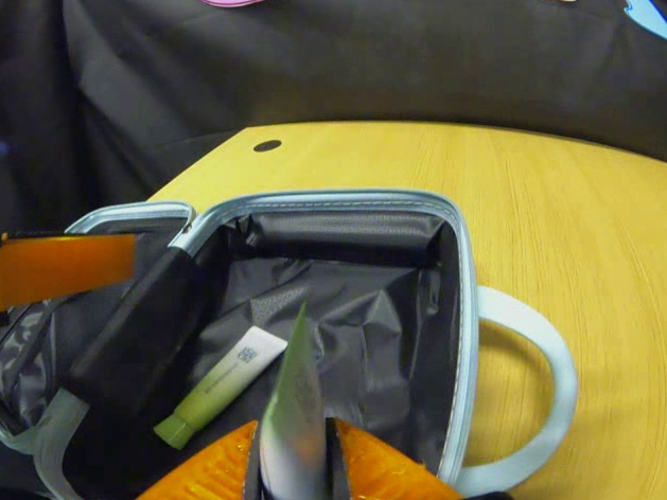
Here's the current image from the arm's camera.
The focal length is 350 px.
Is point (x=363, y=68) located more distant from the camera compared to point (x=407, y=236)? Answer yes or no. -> yes
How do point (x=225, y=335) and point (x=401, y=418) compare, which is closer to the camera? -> point (x=401, y=418)
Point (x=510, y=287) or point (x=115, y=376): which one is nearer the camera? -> point (x=115, y=376)
